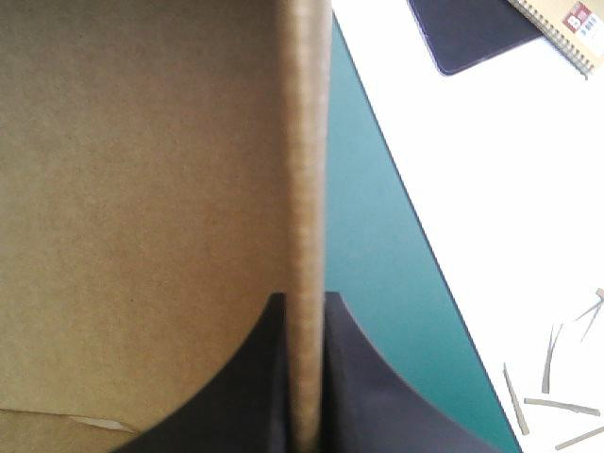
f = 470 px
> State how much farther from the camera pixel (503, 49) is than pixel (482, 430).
0.045 m
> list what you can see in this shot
A brown cardboard piece, dark gripper fingers, a teal surface, a white surface, a dark flat object, a spiral notebook and some thin grey sticks.
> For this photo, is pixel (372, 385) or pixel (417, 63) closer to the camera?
pixel (372, 385)
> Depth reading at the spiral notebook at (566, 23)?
0.347 m
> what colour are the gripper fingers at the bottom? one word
Black
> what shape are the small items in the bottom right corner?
thin and stick-like
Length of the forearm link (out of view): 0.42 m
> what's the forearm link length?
0.42 m
